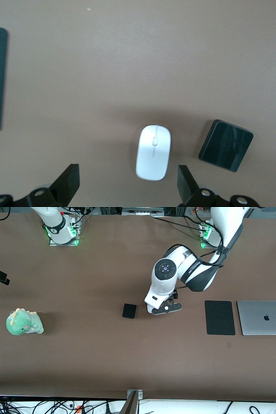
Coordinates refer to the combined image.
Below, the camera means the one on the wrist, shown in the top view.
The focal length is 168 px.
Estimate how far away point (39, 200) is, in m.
0.098
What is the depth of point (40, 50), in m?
0.314
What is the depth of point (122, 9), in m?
0.294
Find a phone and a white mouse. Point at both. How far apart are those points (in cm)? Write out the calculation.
Phone: pixel (225, 145), depth ≈ 31.0 cm
White mouse: pixel (153, 152), depth ≈ 31.2 cm
Difference in the image plane ≈ 13.6 cm
Depth difference = 31.2 − 31.0 = 0.2 cm
Total distance = √(difference in the image plane² + depth difference²) = √(13.6² + 0.2²) = 13.6 cm
